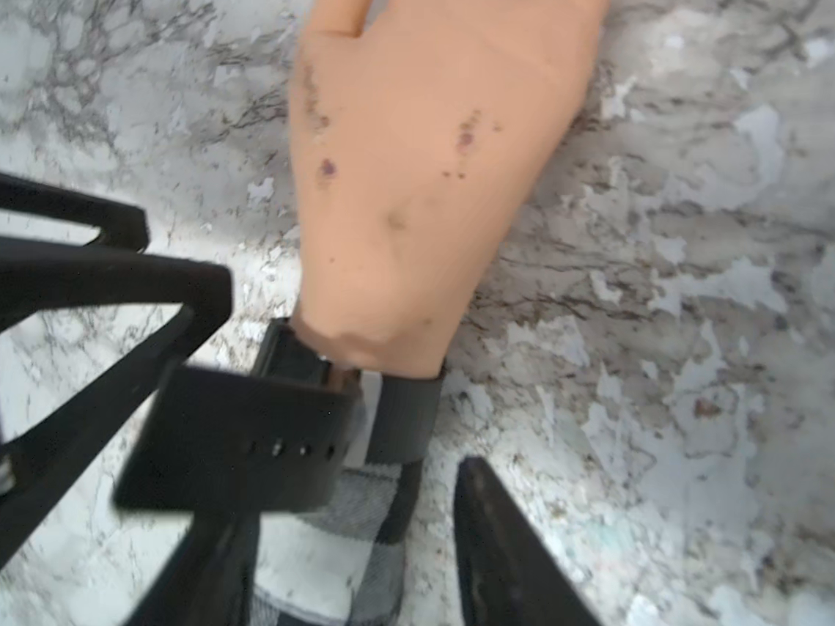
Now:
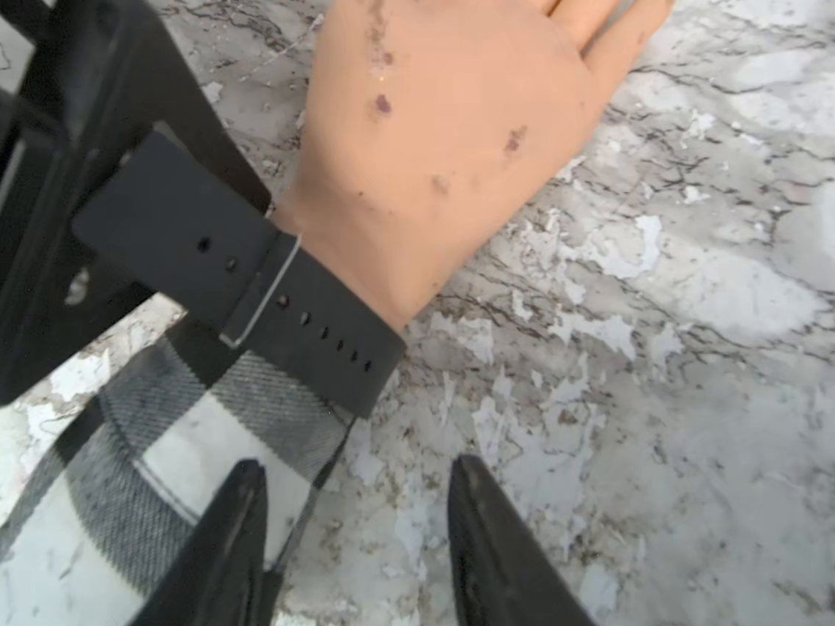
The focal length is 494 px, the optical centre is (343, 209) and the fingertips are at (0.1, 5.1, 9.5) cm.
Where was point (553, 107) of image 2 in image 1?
[515, 65]
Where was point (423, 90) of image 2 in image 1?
[364, 130]
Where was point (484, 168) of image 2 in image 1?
[439, 180]
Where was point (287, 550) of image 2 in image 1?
[365, 606]
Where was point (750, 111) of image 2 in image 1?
out of view
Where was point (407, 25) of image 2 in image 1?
[339, 75]
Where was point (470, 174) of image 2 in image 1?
[425, 194]
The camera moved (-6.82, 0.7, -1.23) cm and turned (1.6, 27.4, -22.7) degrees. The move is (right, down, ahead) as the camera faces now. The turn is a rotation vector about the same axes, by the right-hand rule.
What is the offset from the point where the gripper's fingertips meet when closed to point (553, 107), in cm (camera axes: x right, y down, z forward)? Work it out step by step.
Match in image 1: (515, 65)
Lens distortion: small
Corrected for the turn = (515, 65) rotated by (-1.6, -27.4, 22.7) degrees = (314, 116)
Shift in x = 314 - 553 = -239 px
Pixels from centre = 314 - 343 = -29 px
Depth = (focal length · move right - pixels from centre · move ahead) / shift = (494 · (-6.82) - (-29) · (-1.23)) / (-239) = (-3369.08 - 35.67) / (-239) = -3404.75 / (-239) = 14.2 cm
Right of the camera ≈ 6.1 cm
Down from the camera ≈ -2.8 cm
From the fingertips = (right, down, depth) - fingertips = (6.1, -2.8, 14.2) - (0.1, 5.1, 9.5) = (6.0, -7.9, 4.7) cm
Between the fingers? no
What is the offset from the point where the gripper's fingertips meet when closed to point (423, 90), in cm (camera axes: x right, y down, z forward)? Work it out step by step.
Match in image 1: (364, 130)
Lens distortion: small
Corrected for the turn = (364, 130) rotated by (-1.6, -27.4, 22.7) degrees = (151, 104)
Shift in x = 151 - 423 = -272 px
Pixels from centre = 151 - 343 = -192 px
Depth = (focal length · move right - pixels from centre · move ahead) / shift = (494 · (-6.82) - (-192) · (-1.23)) / (-272) = (-3369.08 - 236.16) / (-272) = -3605.24 / (-272) = 13.3 cm
Right of the camera ≈ 2.2 cm
Down from the camera ≈ -3.0 cm
From the fingertips = (right, down, depth) - fingertips = (2.2, -3.0, 13.3) - (0.1, 5.1, 9.5) = (2.1, -8.1, 3.8) cm
Between the fingers? no
